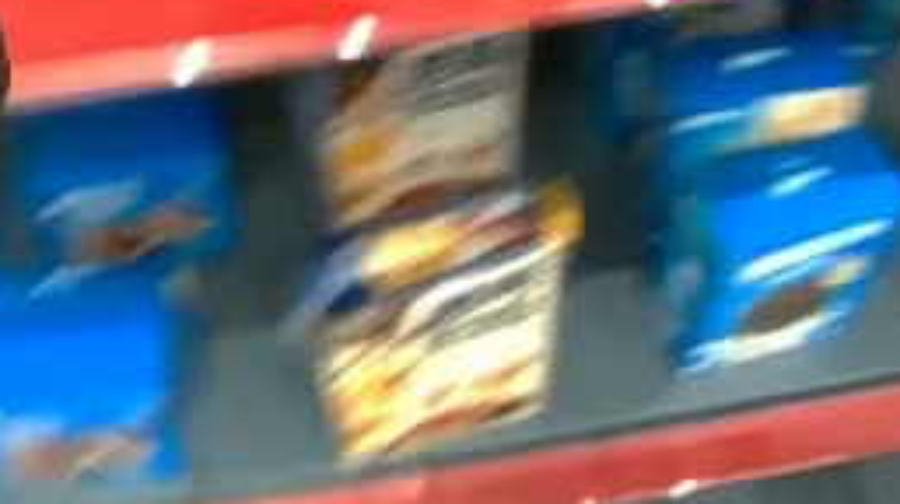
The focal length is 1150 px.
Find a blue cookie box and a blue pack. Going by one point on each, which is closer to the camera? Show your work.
Blue cookie box: pixel (124, 155), depth: about 60.4 cm
Blue pack: pixel (793, 211), depth: about 52.5 cm
Comparison: 52.5 < 60.4
Answer: blue pack
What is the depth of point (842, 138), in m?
0.56
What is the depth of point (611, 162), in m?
0.68
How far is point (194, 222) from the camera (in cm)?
63.2
